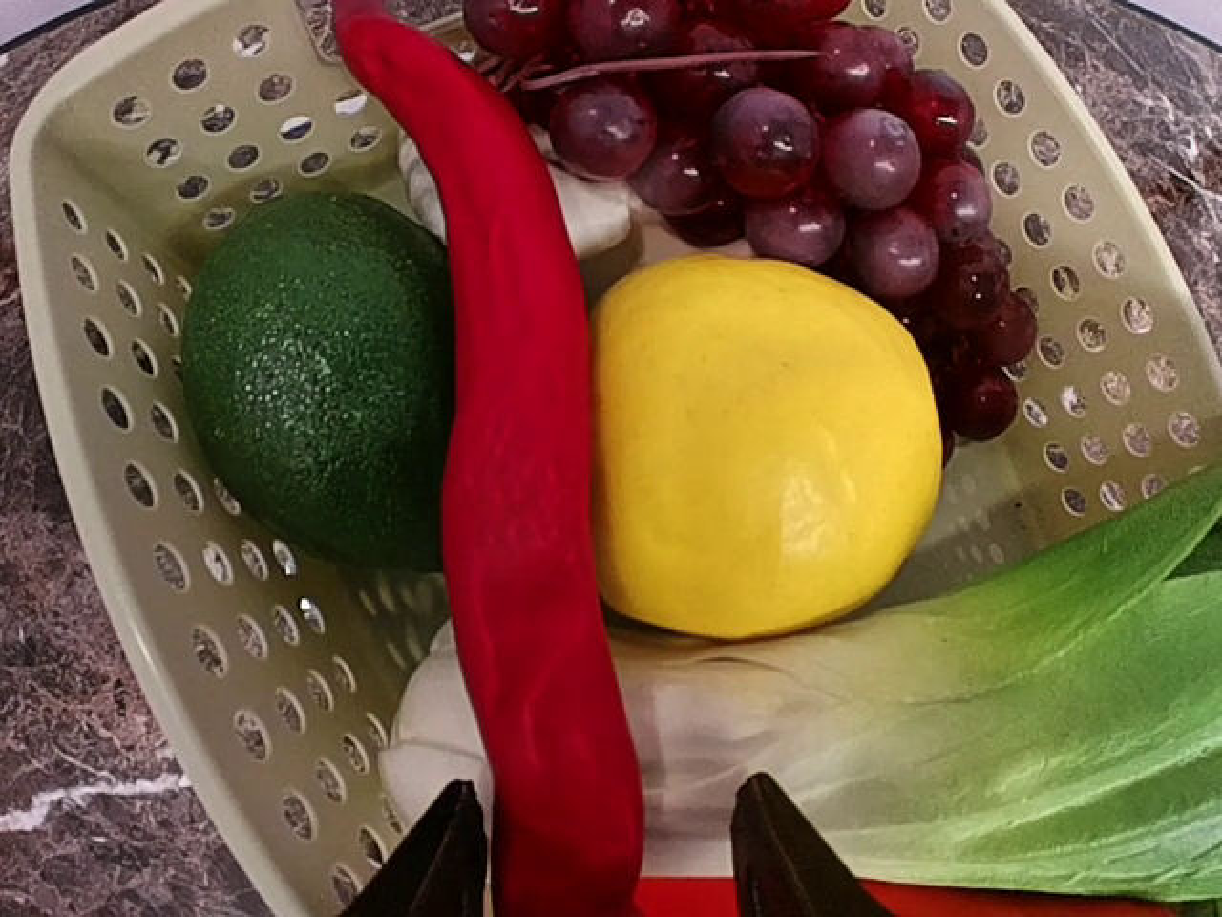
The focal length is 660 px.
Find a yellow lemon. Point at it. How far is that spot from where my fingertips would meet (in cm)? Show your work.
Where the fingertips would meet: at (610, 807), depth ≈ 9.2 cm
Yellow lemon: at (762, 451), depth ≈ 9.5 cm
Forward = object depth − fingertip depth = 9.5 − 9.2 = 0.3 cm
Right of the fingertips ≈ 2.2 cm
Down from the fingertips ≈ -5.5 cm
Total distance = √(forward² + right² + down²) = √(0.3² + 2.2² + (-5.5)²) = 5.9 cm
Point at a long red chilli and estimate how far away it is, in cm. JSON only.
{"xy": [516, 476], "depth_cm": 8.8}
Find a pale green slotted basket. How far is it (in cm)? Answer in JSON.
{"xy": [115, 230], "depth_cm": 10.9}
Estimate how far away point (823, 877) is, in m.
0.06
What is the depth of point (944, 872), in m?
0.08
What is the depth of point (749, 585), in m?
0.10
